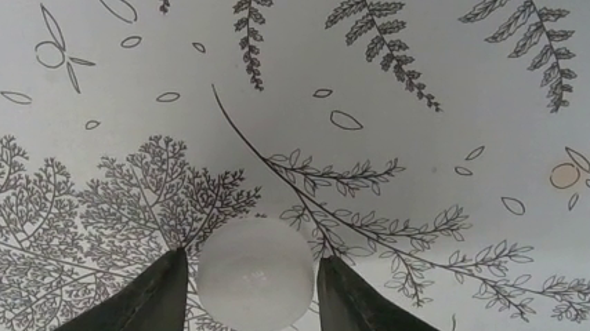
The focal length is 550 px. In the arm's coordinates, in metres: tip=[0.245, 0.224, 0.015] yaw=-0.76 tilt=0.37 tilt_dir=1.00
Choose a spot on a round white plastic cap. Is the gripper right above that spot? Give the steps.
Round white plastic cap: at (256, 279)
Where the gripper would land: (250, 263)
Offset right in the image ≈ 0.003 m
Offset up in the image ≈ 0.003 m
Image right, in the arm's axes = (cos(yaw), sin(yaw)) = (cos(-0.76), sin(-0.76)) = (0.725, -0.689)
Image up, in the arm's axes = (-sin(yaw), cos(yaw)) = (0.689, 0.725)
Move = offset right * image right + offset up * image up = 0.003 * (0.725, -0.689) + 0.003 * (0.689, 0.725) = (0.004, 0.000) m
Goal = tip + move = (0.245, 0.224) + (0.004, 0.000) = (0.249, 0.224) m
Distance to move = sqrt(0.004^2 + 0.000^2) = 0.004 m
Lined up (within 0.02 m)? 0.004 < 0.02, so yes
